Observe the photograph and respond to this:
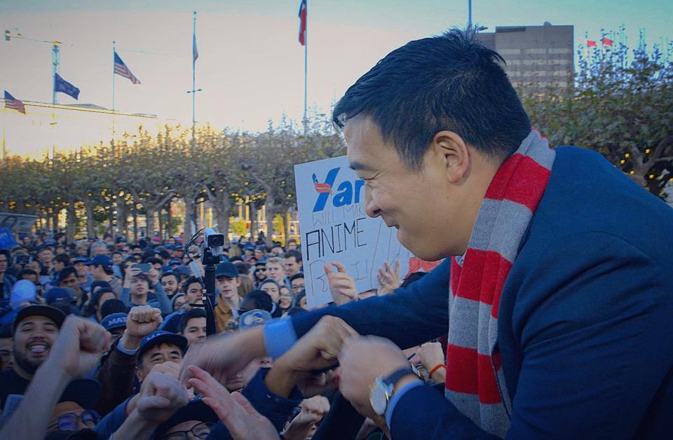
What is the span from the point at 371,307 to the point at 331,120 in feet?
2.10

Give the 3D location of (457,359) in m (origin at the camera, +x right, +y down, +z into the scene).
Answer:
(0.29, 0.33, 1.43)

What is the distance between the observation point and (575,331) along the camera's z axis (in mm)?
1101

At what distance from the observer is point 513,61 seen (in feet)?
250

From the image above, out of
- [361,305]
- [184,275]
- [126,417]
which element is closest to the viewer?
[361,305]

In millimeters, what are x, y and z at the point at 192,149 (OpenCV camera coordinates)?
(-6896, -3373, 28938)

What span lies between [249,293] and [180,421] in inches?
155

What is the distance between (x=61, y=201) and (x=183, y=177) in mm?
17555

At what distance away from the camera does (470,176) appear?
146 centimetres

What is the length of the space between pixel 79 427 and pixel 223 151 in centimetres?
2432

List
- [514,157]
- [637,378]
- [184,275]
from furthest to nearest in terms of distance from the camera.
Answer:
[184,275] > [514,157] > [637,378]

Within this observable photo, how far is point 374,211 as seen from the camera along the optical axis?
5.19ft

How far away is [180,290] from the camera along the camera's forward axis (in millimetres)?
9695

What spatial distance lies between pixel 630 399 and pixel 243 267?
9833mm

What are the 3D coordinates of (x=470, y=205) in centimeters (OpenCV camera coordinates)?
(33, -4, 148)

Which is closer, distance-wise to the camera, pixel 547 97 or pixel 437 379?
pixel 437 379

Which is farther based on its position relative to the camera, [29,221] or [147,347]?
[29,221]

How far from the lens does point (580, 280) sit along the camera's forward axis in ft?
3.69

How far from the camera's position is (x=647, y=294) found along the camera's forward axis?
109 cm

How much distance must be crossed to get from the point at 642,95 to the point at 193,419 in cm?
1058

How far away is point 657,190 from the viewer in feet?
37.6

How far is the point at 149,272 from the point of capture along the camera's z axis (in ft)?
32.0

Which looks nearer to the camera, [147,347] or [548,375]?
[548,375]
